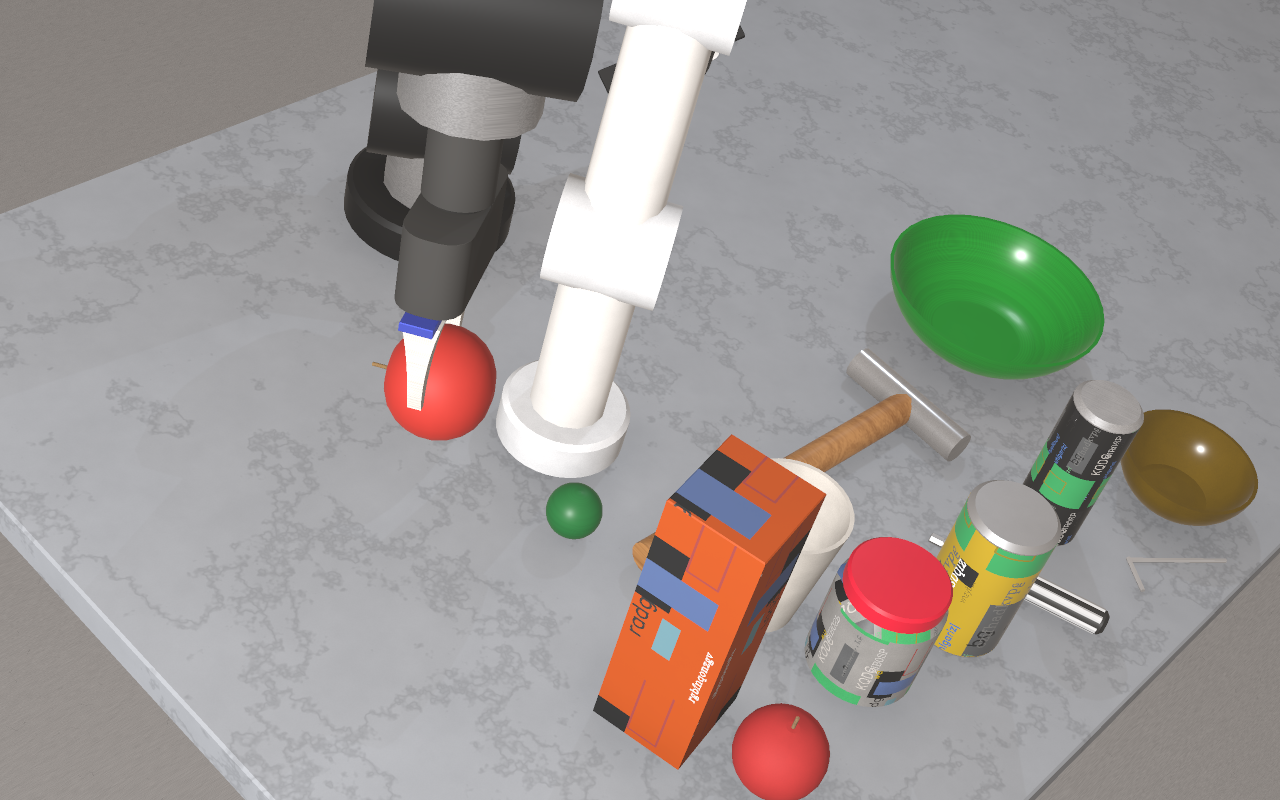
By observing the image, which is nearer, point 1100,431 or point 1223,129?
point 1100,431

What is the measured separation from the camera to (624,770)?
1.135 meters

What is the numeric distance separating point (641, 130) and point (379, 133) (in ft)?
0.953

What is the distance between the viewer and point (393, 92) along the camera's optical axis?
52.34 inches

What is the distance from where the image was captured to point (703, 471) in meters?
1.040

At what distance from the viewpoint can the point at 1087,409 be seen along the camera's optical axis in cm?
127.4

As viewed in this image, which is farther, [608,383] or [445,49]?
[608,383]

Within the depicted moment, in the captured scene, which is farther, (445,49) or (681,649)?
(681,649)

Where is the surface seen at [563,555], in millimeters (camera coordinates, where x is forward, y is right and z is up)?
(1248, -53, -108)

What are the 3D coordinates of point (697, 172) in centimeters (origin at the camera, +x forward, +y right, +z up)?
(159.3, 5.1, 20.2)

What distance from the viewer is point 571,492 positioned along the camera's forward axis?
1238 millimetres

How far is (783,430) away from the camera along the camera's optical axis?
1.385 meters

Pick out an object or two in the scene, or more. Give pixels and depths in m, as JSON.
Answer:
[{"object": "jar", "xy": [879, 621], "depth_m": 1.152}, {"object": "bowl", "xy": [994, 297], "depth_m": 1.550}]

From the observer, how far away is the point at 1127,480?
139.9 centimetres

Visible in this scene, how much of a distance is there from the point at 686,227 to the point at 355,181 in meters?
0.289

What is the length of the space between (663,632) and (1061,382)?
1.842 ft

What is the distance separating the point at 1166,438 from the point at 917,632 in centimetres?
40.1

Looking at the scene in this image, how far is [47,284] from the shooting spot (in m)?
1.320
